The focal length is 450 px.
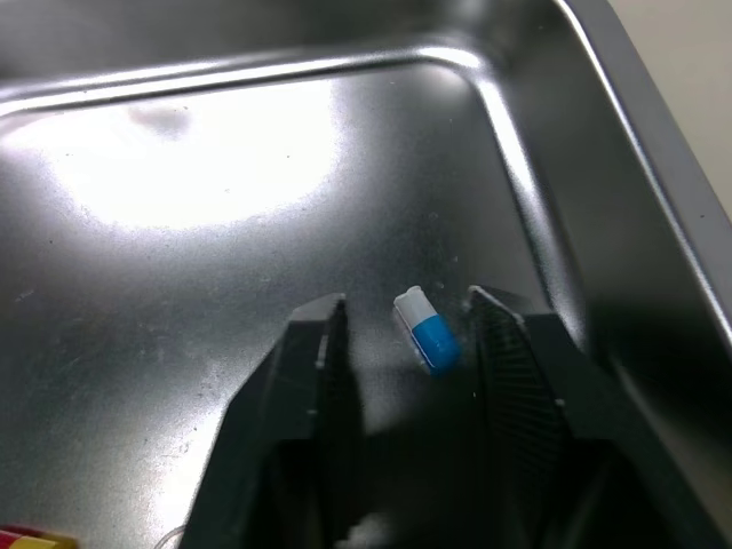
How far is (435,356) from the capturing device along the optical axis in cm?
9.8

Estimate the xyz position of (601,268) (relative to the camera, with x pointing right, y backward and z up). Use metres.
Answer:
(0.050, -0.095, 0.002)

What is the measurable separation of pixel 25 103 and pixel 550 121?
0.481 ft

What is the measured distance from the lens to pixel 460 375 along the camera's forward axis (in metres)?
0.099

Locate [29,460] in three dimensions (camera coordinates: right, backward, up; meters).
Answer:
(-0.070, -0.091, -0.038)

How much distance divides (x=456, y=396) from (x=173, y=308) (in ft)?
0.223

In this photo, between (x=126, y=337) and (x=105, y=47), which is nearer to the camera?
(x=126, y=337)

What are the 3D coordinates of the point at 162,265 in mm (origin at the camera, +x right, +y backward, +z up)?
(-50, -109, 2)

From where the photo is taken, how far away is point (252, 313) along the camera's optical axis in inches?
4.08

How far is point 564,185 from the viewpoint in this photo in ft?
0.341

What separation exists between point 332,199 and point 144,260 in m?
0.049

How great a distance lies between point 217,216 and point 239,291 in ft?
0.073

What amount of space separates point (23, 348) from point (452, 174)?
112 mm

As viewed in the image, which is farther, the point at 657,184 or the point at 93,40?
the point at 93,40

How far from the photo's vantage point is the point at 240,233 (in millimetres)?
112

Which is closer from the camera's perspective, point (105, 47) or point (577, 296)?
point (577, 296)

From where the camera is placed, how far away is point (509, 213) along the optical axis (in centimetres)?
11.3

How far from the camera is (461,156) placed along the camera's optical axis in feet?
0.396

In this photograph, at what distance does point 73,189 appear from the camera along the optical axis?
118 millimetres

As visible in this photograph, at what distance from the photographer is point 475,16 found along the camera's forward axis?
0.406 feet

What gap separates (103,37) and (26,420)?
0.104m
